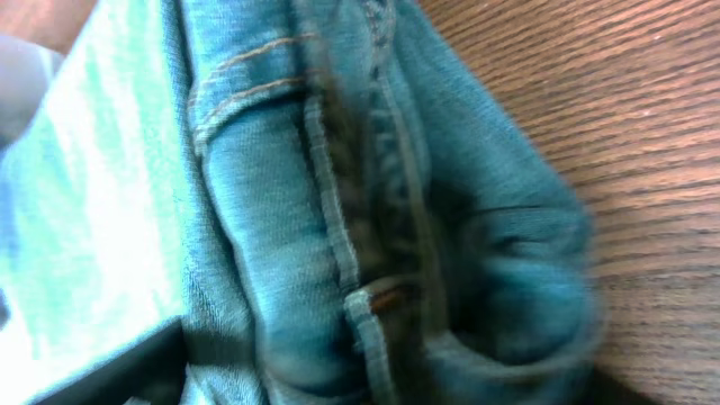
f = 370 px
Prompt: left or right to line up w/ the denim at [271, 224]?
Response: left

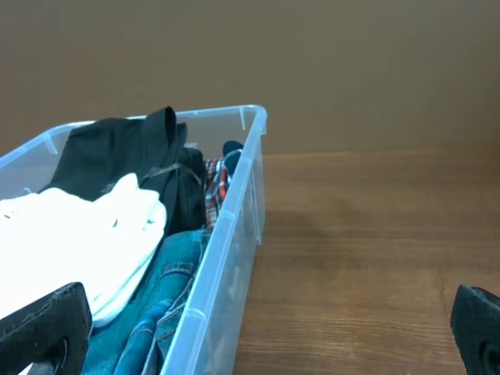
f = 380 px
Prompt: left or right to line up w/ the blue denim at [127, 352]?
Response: left

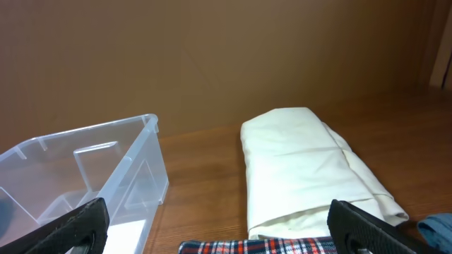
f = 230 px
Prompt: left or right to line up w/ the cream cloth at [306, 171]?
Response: right

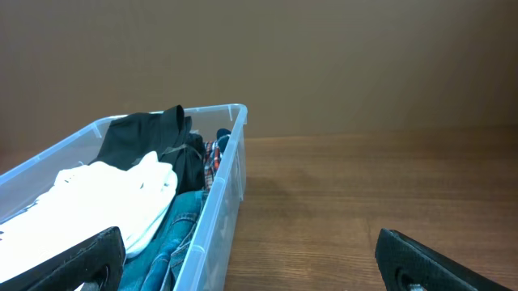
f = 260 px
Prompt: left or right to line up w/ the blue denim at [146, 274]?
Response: left

